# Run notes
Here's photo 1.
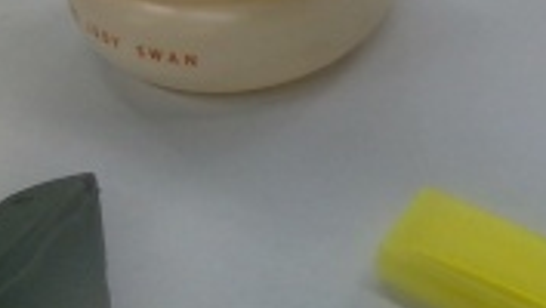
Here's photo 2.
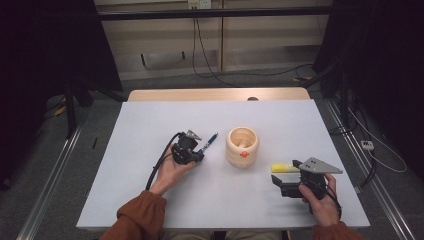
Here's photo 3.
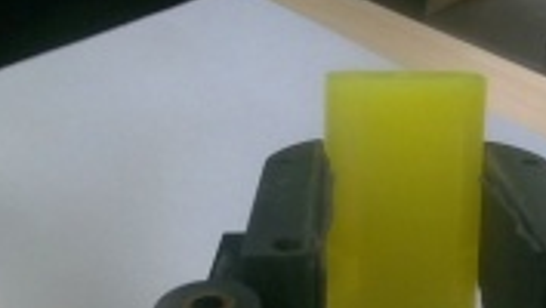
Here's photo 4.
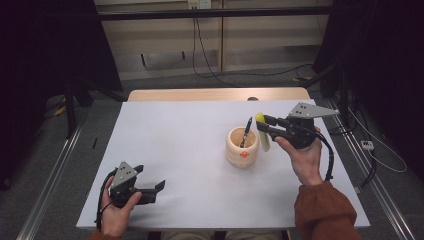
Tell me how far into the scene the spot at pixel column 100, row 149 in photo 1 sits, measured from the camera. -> 7.5 inches or so.
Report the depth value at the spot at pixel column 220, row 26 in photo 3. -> I'd estimate 24.1 inches.
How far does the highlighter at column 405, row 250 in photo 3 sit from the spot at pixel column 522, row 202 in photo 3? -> Roughly 0.7 inches.
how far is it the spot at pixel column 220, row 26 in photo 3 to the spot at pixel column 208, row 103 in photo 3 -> I get 5.1 inches.
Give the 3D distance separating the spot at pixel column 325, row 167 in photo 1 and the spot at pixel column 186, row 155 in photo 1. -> Around 1.5 inches.
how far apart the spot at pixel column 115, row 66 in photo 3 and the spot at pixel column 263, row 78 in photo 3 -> Approximately 5.1 inches.
